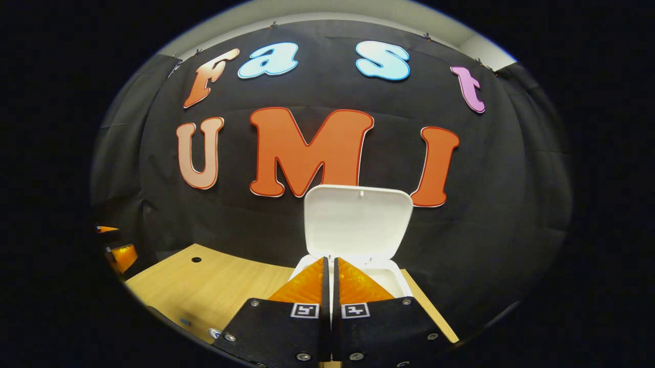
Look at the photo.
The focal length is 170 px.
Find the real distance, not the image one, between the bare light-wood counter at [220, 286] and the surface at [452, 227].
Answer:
89.0 cm
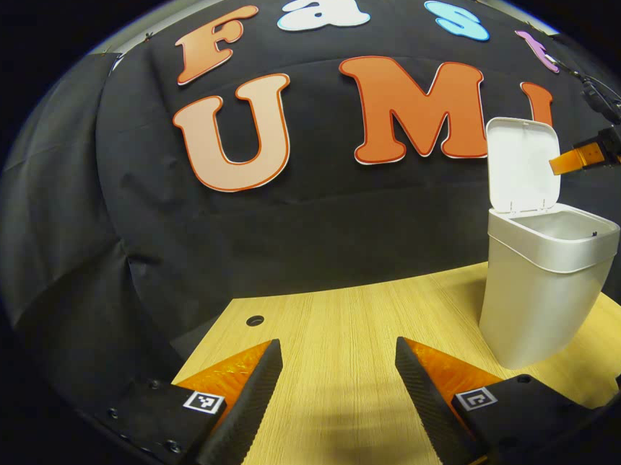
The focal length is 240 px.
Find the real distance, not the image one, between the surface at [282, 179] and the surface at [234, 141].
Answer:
16.5 cm
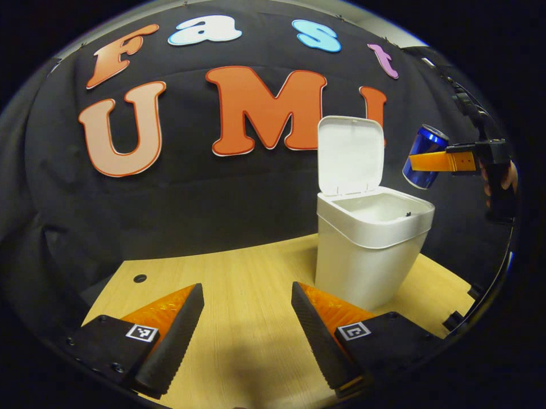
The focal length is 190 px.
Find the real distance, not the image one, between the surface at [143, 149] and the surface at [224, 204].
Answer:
31.0 cm
